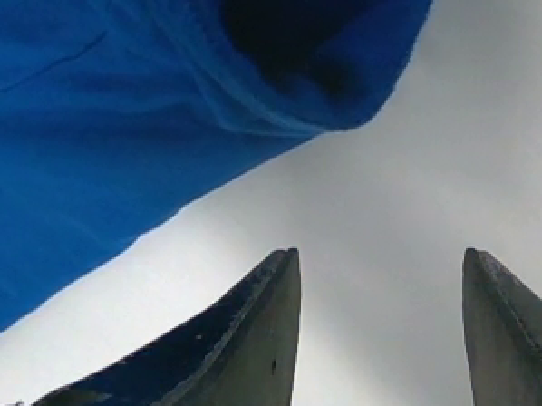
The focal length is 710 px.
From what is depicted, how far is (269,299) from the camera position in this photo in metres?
0.115

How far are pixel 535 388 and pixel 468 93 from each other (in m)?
0.097

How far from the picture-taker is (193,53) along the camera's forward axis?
13.9cm

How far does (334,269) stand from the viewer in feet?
0.699

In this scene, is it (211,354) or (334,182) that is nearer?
(211,354)

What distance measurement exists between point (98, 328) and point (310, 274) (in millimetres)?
106

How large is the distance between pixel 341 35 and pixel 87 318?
18.4 centimetres

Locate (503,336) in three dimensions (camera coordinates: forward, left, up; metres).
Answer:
(0.094, -0.032, -0.018)

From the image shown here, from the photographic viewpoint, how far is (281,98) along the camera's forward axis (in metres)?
0.132

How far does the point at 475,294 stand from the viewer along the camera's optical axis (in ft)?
0.405

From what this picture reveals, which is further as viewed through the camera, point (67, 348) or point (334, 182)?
point (67, 348)

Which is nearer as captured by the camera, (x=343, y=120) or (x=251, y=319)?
(x=251, y=319)

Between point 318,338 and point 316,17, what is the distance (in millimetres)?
122

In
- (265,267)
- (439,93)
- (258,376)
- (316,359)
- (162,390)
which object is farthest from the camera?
(316,359)

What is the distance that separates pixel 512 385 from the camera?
89 mm

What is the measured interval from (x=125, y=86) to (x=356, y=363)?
0.116m

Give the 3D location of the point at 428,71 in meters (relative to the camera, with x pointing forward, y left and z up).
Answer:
(0.161, -0.037, 0.031)

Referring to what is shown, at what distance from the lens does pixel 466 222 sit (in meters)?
0.182

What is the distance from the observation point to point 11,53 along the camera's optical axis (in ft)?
0.632

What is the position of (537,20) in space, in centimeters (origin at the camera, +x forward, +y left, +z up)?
(14.2, -5.6, 3.9)

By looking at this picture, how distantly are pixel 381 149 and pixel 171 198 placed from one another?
6.0cm

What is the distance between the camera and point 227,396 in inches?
3.35

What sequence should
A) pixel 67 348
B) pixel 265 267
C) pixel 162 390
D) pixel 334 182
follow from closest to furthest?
pixel 162 390, pixel 265 267, pixel 334 182, pixel 67 348
